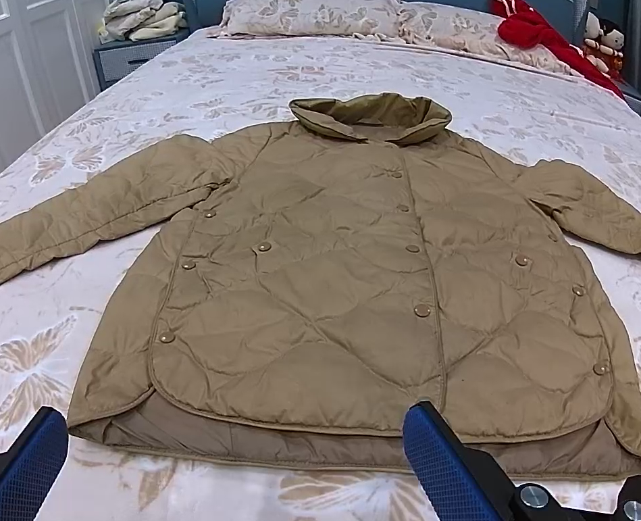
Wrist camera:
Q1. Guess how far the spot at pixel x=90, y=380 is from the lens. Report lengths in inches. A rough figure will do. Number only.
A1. 11

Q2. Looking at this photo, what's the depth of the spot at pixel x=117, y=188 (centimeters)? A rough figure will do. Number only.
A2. 50

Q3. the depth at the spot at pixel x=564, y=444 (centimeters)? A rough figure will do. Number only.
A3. 26

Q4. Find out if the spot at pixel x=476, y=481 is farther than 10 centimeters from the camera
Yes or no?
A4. No.

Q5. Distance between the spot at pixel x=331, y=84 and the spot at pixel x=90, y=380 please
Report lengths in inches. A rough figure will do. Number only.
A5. 33

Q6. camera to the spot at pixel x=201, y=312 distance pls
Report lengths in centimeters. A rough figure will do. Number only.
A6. 34

